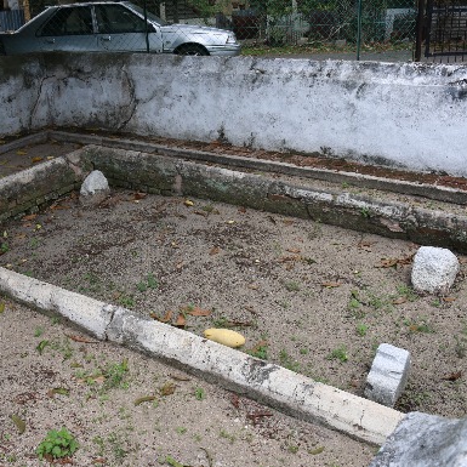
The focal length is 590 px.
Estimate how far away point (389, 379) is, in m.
3.260
